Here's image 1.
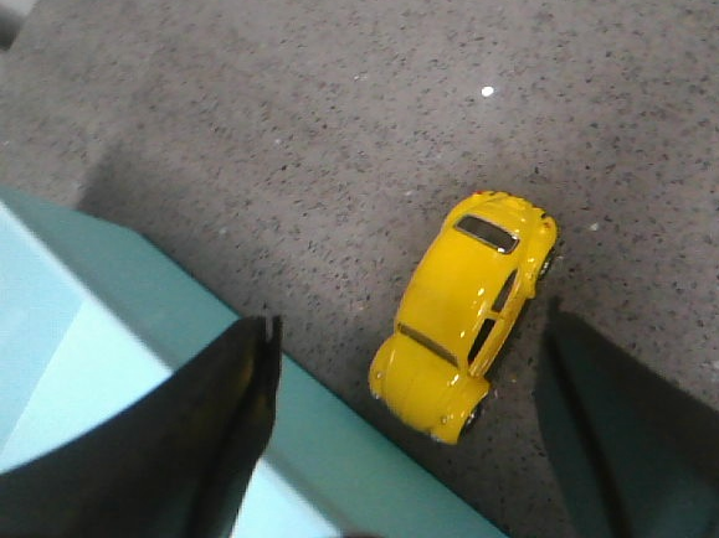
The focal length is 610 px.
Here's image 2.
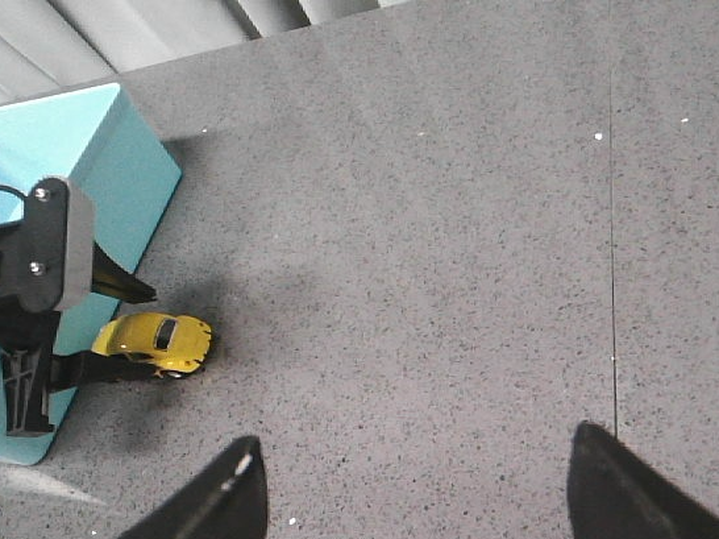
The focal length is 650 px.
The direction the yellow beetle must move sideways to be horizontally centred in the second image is right.
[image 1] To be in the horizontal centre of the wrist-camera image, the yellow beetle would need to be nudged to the left.
